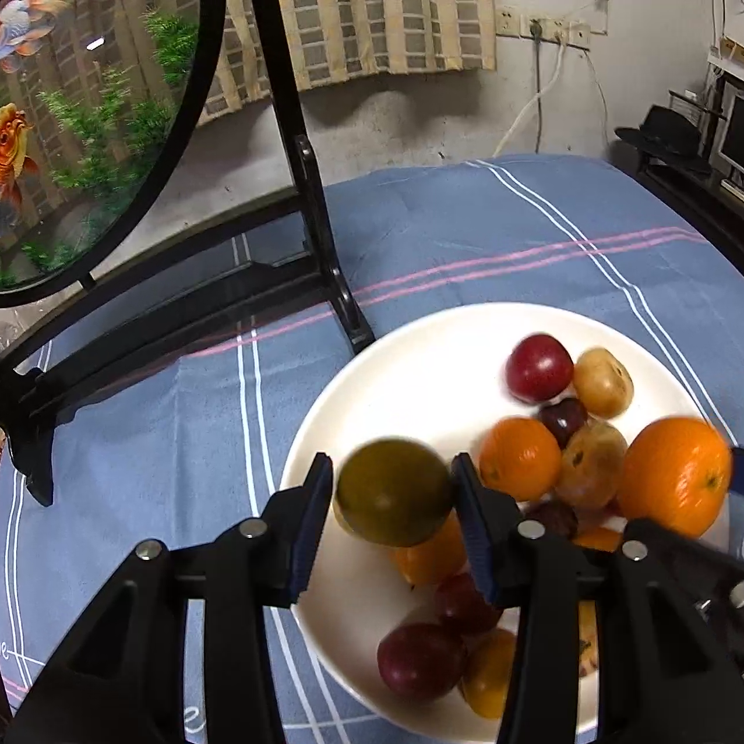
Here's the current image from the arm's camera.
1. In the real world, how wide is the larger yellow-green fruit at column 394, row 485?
3.6 centimeters
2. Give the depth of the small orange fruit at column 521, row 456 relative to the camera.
15.7 centimeters
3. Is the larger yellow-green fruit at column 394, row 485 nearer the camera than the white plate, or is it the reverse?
the larger yellow-green fruit
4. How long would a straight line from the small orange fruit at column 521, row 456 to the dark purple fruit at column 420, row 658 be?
10.2 centimeters
